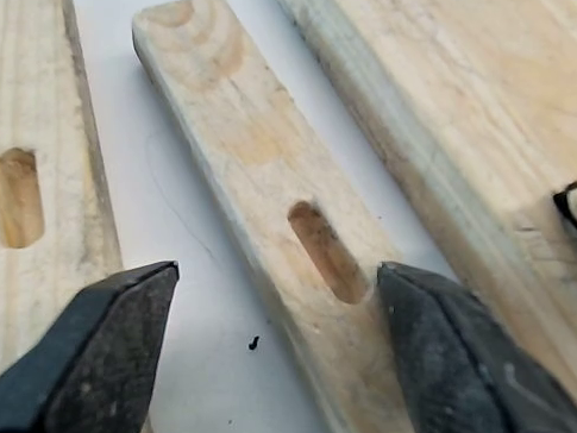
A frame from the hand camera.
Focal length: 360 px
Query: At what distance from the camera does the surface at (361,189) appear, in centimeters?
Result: 13.6
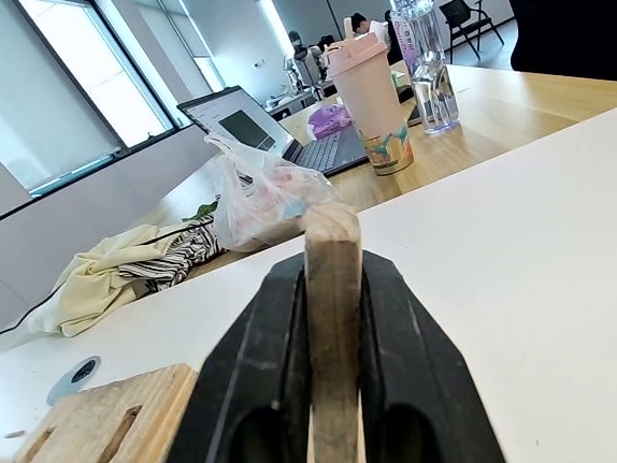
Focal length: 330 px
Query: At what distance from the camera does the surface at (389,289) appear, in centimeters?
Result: 7.2
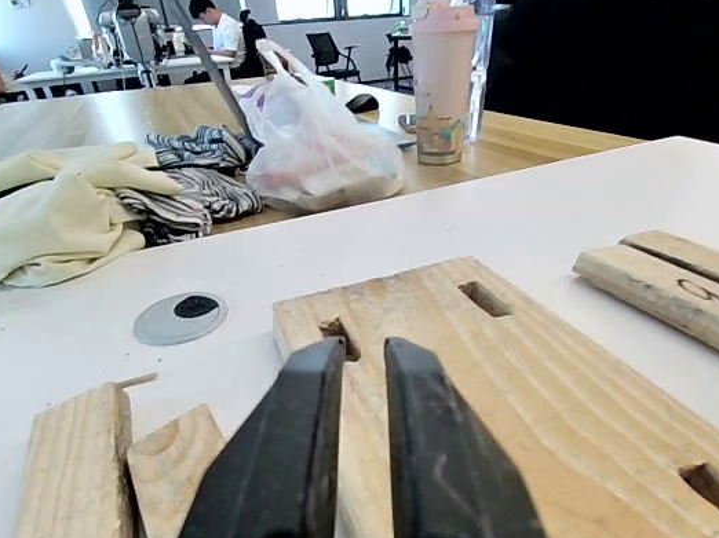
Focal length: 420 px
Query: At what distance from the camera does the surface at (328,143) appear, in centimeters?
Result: 46.0
